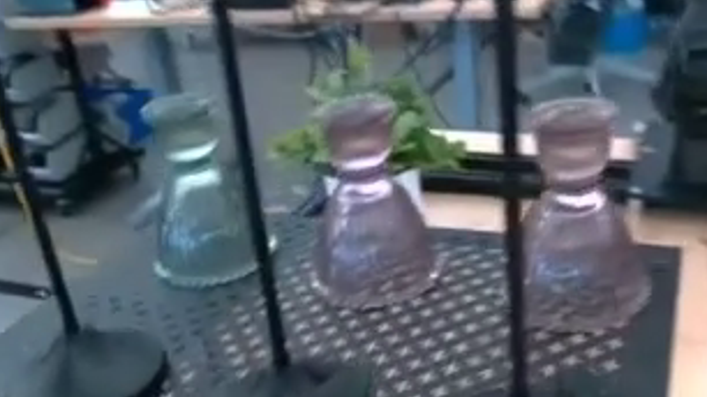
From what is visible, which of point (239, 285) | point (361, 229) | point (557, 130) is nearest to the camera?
point (557, 130)

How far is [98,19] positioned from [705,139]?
211.6cm

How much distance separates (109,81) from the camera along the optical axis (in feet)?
10.668

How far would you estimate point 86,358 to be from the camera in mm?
321

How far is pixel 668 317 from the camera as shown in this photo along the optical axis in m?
0.323

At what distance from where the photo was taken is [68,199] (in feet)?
9.828

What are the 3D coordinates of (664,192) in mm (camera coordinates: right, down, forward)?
(294, -5, 693)

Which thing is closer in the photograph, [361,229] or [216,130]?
[361,229]

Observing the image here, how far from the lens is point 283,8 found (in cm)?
220.4

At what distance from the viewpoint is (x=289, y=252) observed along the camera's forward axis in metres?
0.429

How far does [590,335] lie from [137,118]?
3.300 meters

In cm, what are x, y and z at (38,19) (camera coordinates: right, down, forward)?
(-100.7, -56.6, 252.7)

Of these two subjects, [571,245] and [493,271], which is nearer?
[571,245]

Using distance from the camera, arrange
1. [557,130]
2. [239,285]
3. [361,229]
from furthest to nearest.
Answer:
[239,285]
[361,229]
[557,130]

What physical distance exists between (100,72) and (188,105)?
295.8 cm

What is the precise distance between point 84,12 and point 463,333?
245.1cm

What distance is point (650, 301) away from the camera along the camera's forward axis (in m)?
0.337

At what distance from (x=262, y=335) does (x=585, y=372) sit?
15.1 cm

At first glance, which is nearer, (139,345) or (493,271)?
(139,345)

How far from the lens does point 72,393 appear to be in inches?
12.18

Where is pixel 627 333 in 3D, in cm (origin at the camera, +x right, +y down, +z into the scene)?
(12.0, 5.9, 31.7)

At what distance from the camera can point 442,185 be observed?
797mm

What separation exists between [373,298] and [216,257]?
9.8cm
